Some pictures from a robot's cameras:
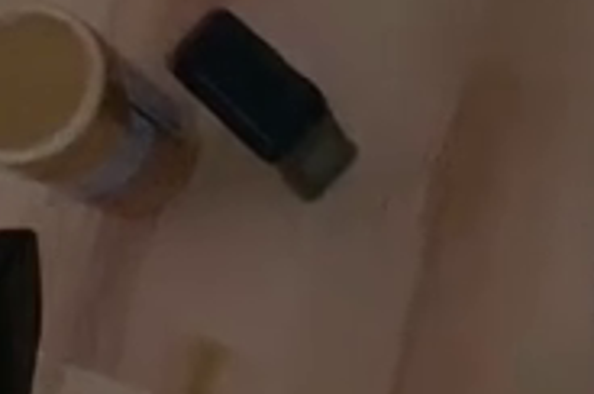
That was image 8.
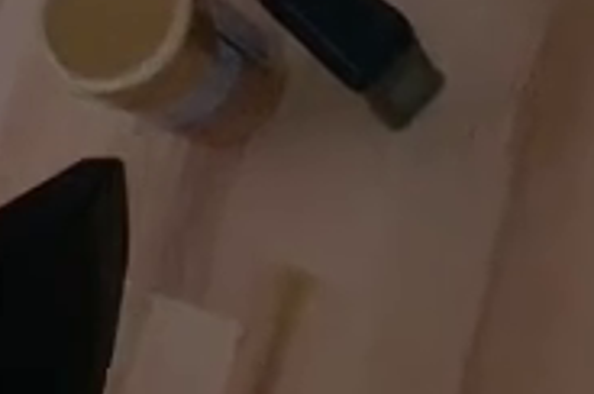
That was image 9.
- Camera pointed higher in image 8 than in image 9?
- Yes.
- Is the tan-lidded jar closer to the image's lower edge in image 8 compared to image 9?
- Yes.
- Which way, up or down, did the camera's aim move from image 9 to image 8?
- Up.
